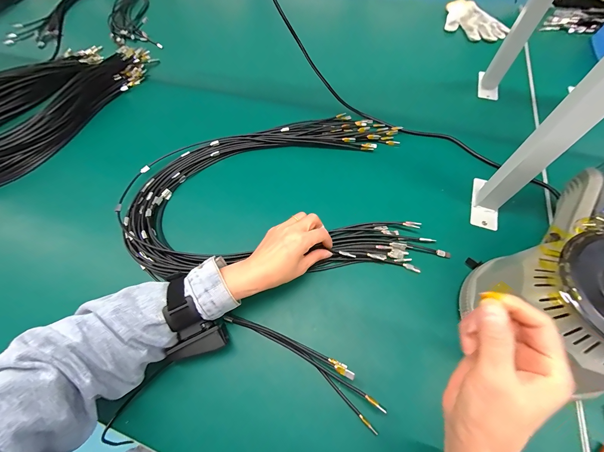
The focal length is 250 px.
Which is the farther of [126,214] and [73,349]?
[126,214]

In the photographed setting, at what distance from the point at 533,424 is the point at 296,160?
0.482 m

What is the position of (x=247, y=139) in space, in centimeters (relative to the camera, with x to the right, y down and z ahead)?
(-10.9, -17.3, 50.8)

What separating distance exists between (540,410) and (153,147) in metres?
0.867

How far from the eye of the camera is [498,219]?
0.409 m

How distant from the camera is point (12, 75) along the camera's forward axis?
0.617 metres

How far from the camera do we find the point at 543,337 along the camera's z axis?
0.180 m

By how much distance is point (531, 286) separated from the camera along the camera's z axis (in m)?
0.249

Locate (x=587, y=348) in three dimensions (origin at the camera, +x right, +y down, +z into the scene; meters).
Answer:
(0.243, 0.104, 0.216)

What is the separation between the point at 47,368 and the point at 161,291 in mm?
110

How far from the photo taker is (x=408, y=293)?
353mm

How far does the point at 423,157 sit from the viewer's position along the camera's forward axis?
48.9 cm

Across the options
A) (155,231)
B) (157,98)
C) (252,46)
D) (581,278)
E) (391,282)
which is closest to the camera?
(581,278)

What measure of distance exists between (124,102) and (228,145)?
38.1 centimetres

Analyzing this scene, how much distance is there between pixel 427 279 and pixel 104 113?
80.8 cm

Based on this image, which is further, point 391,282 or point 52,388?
point 391,282

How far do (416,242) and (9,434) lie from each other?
0.465 metres

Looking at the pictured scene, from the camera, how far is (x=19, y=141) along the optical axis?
0.534 metres

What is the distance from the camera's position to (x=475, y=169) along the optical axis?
0.455m

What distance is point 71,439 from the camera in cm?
24.6

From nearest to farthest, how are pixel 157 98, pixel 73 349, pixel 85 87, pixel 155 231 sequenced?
1. pixel 73 349
2. pixel 155 231
3. pixel 85 87
4. pixel 157 98

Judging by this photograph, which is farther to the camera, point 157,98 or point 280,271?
point 157,98

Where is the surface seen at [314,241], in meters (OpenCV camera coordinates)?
(0.017, 0.021, 0.333)
